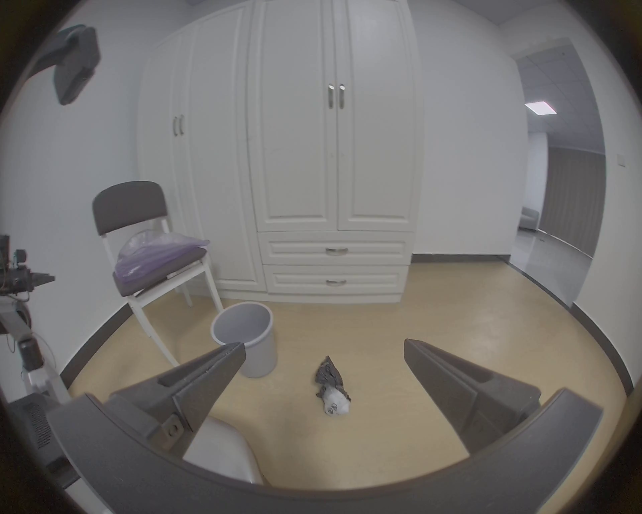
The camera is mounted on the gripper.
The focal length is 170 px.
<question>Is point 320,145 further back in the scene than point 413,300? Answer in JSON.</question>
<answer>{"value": false}</answer>
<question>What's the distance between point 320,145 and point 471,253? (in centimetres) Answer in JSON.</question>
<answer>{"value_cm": 173.9}</answer>
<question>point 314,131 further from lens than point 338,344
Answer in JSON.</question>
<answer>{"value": false}</answer>
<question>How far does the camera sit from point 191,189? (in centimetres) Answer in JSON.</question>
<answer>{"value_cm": 74.0}</answer>
